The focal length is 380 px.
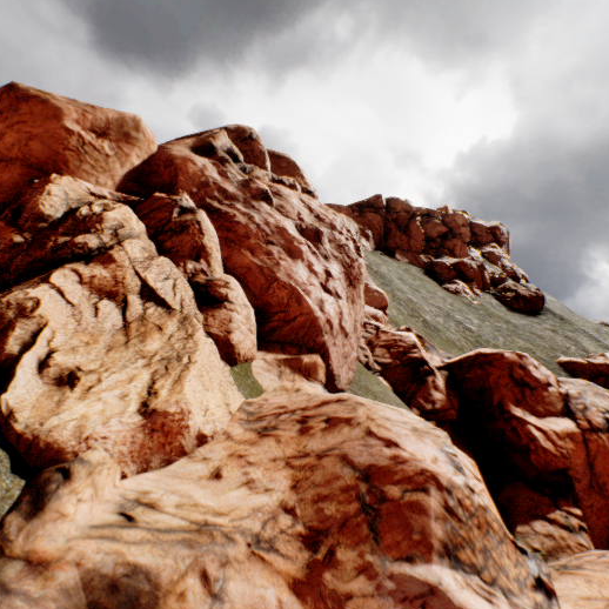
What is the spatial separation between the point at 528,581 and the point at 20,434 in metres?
5.79

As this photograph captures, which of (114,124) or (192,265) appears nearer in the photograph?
(192,265)

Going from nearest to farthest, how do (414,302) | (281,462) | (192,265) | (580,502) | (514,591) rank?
1. (514,591)
2. (281,462)
3. (192,265)
4. (580,502)
5. (414,302)

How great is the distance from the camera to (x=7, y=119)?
8698 mm

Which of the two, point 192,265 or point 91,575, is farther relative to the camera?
point 192,265

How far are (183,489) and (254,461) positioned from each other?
3.35 feet

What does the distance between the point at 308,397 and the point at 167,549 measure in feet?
13.8

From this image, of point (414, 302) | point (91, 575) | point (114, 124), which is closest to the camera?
point (91, 575)

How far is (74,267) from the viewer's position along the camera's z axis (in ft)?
20.7

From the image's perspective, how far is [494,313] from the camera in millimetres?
56229

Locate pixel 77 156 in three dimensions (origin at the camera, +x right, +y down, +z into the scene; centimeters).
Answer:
(-568, -370, 907)

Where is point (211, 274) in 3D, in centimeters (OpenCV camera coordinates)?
(-235, -77, 936)

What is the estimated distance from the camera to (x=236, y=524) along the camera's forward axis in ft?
14.0

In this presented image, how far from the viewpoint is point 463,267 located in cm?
6387

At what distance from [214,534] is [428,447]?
3095mm

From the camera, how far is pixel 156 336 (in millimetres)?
6638

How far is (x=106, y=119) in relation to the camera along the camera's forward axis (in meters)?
9.71

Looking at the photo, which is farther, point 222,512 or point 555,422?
point 555,422

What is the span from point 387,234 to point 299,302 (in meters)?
57.9

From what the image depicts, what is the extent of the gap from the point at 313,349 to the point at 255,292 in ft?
7.32

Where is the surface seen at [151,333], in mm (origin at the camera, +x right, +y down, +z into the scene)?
(-2744, 503, 6675)

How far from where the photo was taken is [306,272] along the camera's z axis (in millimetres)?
11206

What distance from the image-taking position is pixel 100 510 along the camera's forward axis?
4070 millimetres
